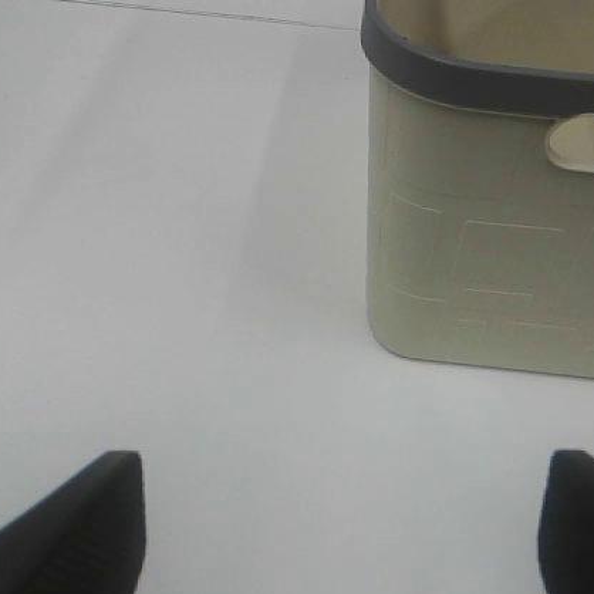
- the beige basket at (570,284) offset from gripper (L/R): Right 4.6 in
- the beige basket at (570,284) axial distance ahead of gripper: 9.1 in
